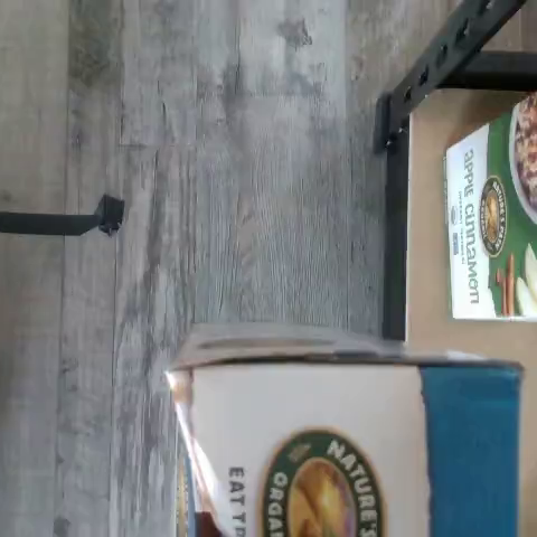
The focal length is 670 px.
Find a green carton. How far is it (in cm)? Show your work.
Location: (491, 223)
Edge pixels: (491, 123), (491, 318)
Size in pixels = 318 − 123 = 195 px
Actual size ≈ 12.1 cm
Distance = focal length × actual size / size in pixels = 670 × 12.1 / 195 = 41.6 cm
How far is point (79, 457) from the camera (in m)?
0.580
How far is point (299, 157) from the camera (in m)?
0.592
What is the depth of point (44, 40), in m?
0.612
